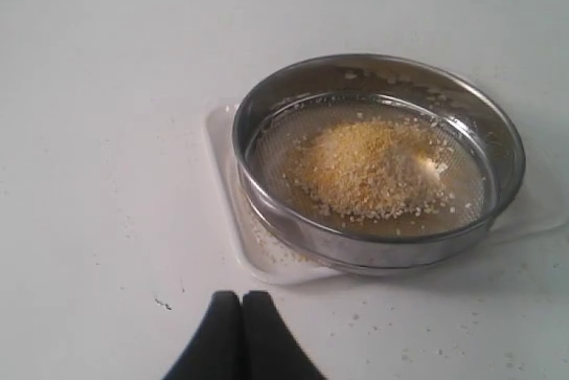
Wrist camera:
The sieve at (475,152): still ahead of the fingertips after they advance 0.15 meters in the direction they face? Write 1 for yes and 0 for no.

1

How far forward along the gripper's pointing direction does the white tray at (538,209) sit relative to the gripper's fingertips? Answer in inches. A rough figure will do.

Approx. 10 inches.

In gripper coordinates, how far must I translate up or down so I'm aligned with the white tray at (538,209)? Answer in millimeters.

80 millimeters down.

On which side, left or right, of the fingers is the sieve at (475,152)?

Right.

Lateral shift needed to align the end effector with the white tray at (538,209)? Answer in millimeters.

230 millimeters to the right.

